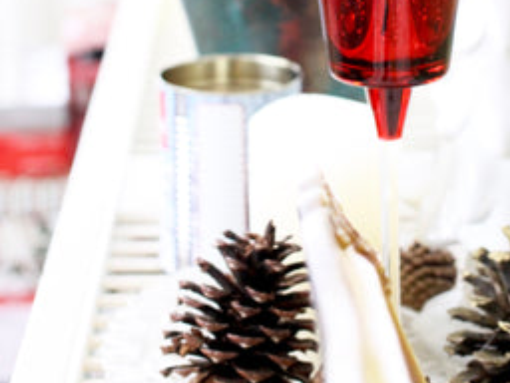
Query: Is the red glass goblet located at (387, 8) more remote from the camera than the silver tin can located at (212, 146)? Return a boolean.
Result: False
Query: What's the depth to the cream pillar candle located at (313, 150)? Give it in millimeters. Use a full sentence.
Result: The distance between the lens and the cream pillar candle located at (313, 150) is 1066 millimeters.
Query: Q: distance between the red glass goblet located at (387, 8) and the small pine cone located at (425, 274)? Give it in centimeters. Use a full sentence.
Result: The Euclidean distance from the red glass goblet located at (387, 8) to the small pine cone located at (425, 274) measures 20.5 centimeters.
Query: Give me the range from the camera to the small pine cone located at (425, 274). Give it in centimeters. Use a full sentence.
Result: From the viewpoint of this photo, the small pine cone located at (425, 274) is 112.4 centimeters away.
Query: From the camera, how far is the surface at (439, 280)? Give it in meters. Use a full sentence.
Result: The surface at (439, 280) has a depth from the camera of 1.126 meters.
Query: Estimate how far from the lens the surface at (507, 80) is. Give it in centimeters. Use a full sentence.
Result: Relative to the camera, the surface at (507, 80) sits at a depth of 113.6 centimeters.
